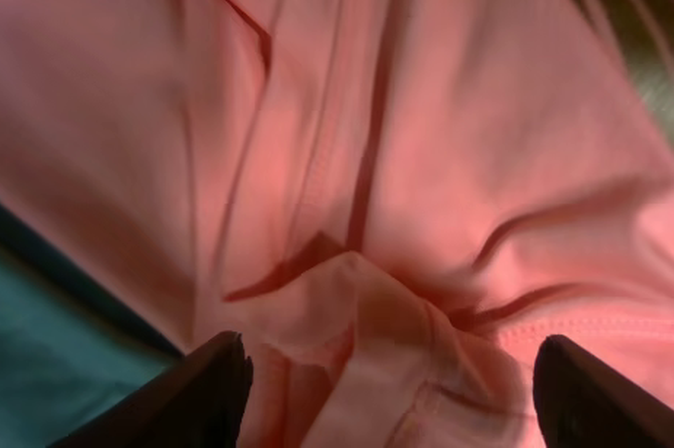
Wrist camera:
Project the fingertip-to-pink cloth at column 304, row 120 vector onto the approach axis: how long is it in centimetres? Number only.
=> 4.7
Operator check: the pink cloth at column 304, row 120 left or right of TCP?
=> left
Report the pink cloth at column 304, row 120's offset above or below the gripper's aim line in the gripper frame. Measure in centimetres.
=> 3.5 up
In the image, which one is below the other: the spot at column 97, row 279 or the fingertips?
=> the fingertips
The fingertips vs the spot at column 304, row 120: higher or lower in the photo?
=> lower
